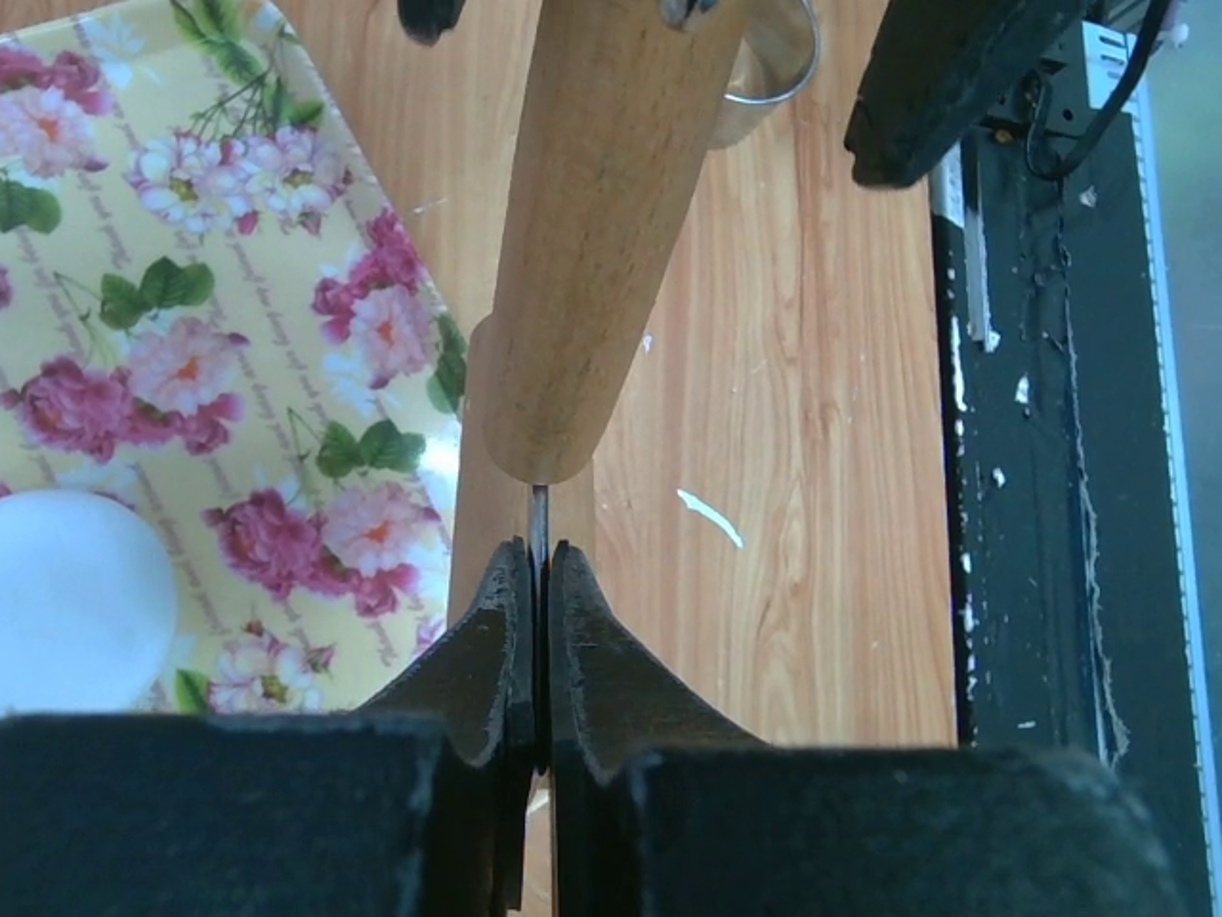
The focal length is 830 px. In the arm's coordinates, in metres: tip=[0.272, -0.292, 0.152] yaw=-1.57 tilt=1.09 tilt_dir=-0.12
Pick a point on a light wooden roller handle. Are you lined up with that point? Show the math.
Light wooden roller handle: at (629, 75)
Going straight down, the gripper lands at: (450, 590)
Error right in the image ≈ -0.009 m (as if seen from straight overhead; perspective puts the point's pixel right of the landing spot)
Error up in the image ≈ 0.046 m
Image right, in the arm's axes = (cos(yaw), sin(yaw)) = (cos(-1.57), sin(-1.57)) = (0.001, -1.000)
Image up, in the arm's axes = (-sin(yaw), cos(yaw)) = (1.000, 0.001)
Move = error right × image right + error up × image up = -0.009 × (0.001, -1.000) + 0.046 × (1.000, 0.001) = (0.046, 0.009) m
New position = tip + move = (0.272, -0.292) + (0.046, 0.009) = (0.318, -0.283) m
Length of the move = √(0.046² + 0.009²) = 0.047 m
Lined up (within 0.02 m)? 0.047 ≥ 0.02, so no
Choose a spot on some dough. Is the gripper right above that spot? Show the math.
Dough: at (39, 631)
Going straight down, the gripper lands at: (450, 590)
Error right in the image ≈ -0.119 m
Error up in the image ≈ -0.015 m
Image right, in the arm's axes = (cos(yaw), sin(yaw)) = (cos(-1.57), sin(-1.57)) = (0.001, -1.000)
Image up, in the arm's axes = (-sin(yaw), cos(yaw)) = (1.000, 0.001)
Move = error right × image right + error up × image up = -0.119 × (0.001, -1.000) + (-0.015) × (1.000, 0.001) = (-0.015, 0.119) m
New position = tip + move = (0.272, -0.292) + (-0.015, 0.119) = (0.257, -0.173) m
Length of the move = √((-0.015)² + 0.119²) = 0.120 m
Lined up (within 0.02 m)? 0.120 ≥ 0.02, so no
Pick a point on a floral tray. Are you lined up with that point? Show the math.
Floral tray: at (79, 281)
Going straight down, the gripper lands at: (450, 590)
Error right in the image ≈ -0.125 m
Error up in the image ≈ 0.095 m
Image right, in the arm's axes = (cos(yaw), sin(yaw)) = (cos(-1.57), sin(-1.57)) = (0.001, -1.000)
Image up, in the arm's axes = (-sin(yaw), cos(yaw)) = (1.000, 0.001)
Move = error right × image right + error up × image up = -0.125 × (0.001, -1.000) + 0.095 × (1.000, 0.001) = (0.095, 0.125) m
New position = tip + move = (0.272, -0.292) + (0.095, 0.125) = (0.367, -0.167) m
Length of the move = √(0.095² + 0.125²) = 0.157 m
Lined up (within 0.02 m)? 0.157 ≥ 0.02, so no
